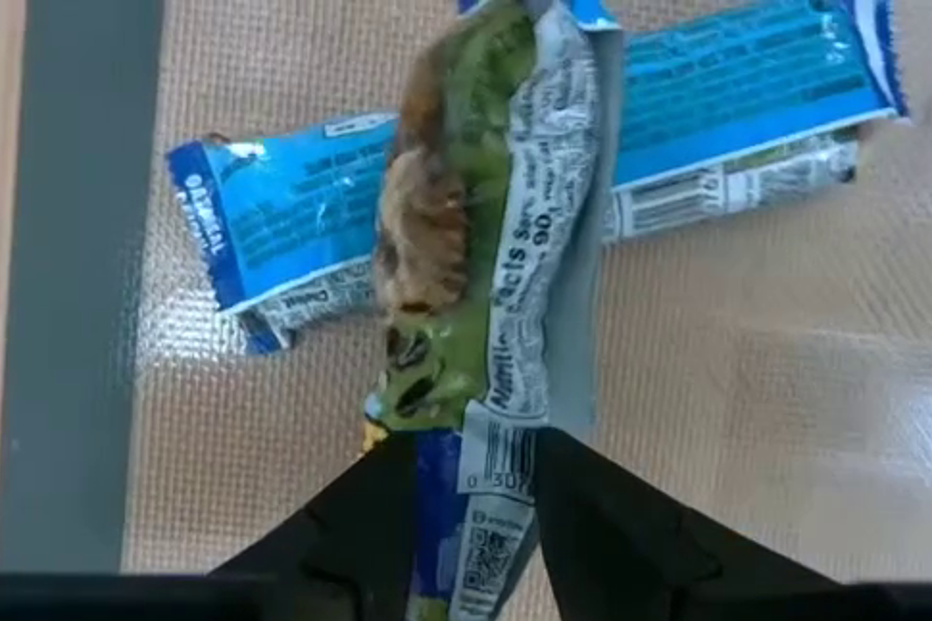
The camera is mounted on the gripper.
The approach-axis offset between the TCP and the blue bar at (715, 106) is 2.2 cm.
The lateral correction needed for the blue bar at (715, 106) is to the right.
For the fingers to point right at the green-and-white wrapped bar at (485, 327), the wrist-cam view says move up.
In the wrist view, the vertical jog that puts the tool tip in line with the blue bar at (715, 106) is 5.9 cm up.
